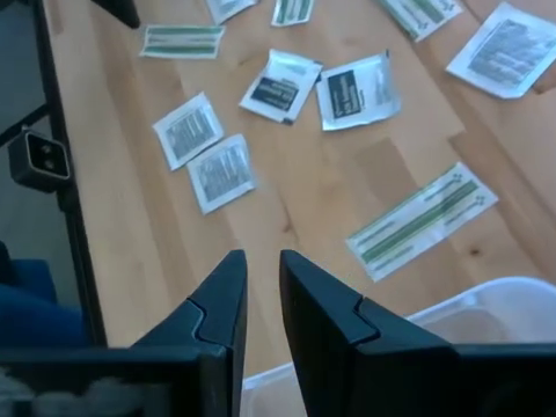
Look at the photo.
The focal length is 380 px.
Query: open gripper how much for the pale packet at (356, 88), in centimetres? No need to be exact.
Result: 5 cm
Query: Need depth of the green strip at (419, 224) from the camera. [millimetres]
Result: 245 mm
